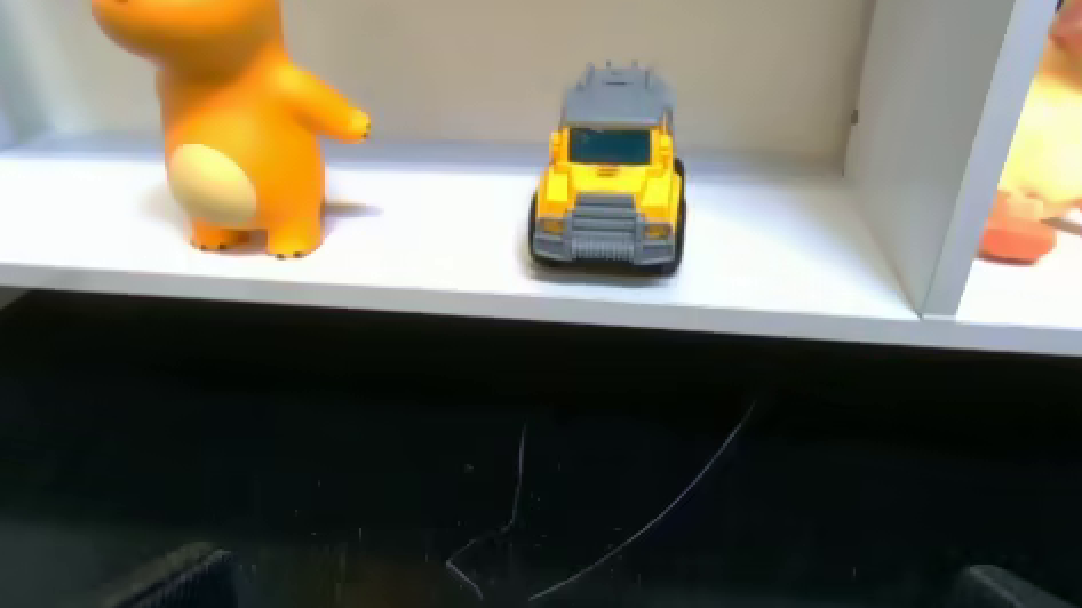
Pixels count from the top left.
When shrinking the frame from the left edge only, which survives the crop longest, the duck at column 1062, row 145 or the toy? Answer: the duck
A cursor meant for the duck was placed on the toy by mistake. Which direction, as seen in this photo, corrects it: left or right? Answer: right
